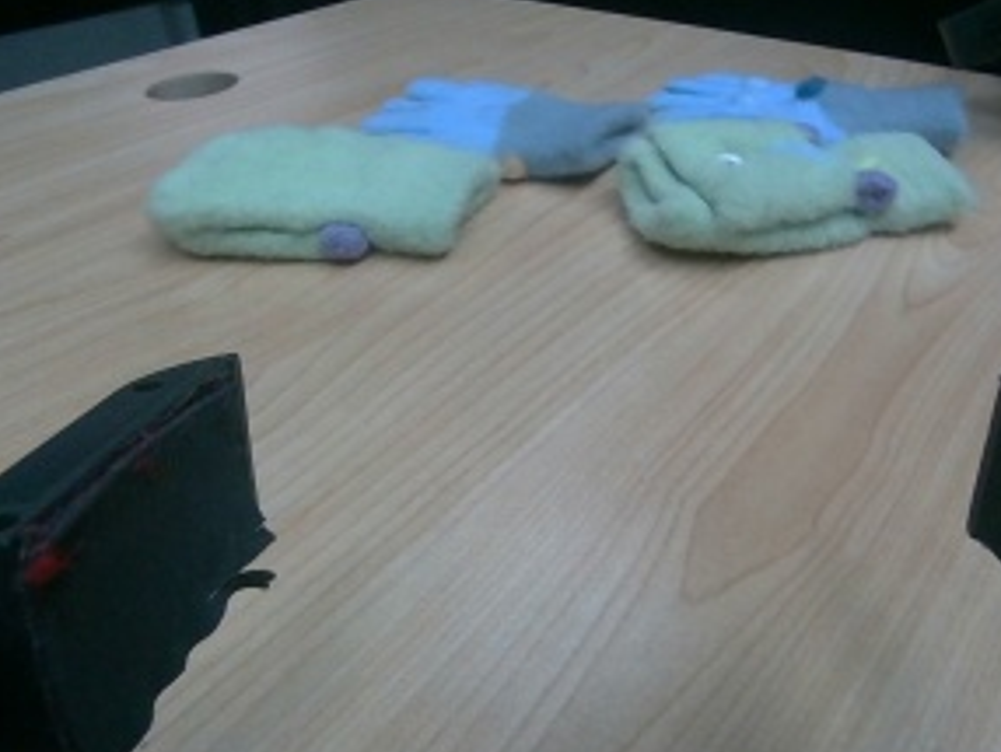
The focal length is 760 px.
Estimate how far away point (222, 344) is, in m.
0.223
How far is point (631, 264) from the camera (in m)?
0.252
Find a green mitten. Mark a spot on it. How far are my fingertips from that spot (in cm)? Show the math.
Where the fingertips would meet: at (607, 414), depth ≈ 11.4 cm
Green mitten: at (288, 194), depth ≈ 26.0 cm
Forward = object depth - fingertip depth = 26.0 - 11.4 = 14.6 cm
Right of the fingertips ≈ -9.6 cm
Down from the fingertips ≈ -6.6 cm
Total distance = √(forward² + right² + down²) = √(14.6² + (-9.6)² + (-6.6)²) = 18.7 cm
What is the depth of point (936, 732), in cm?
12.7
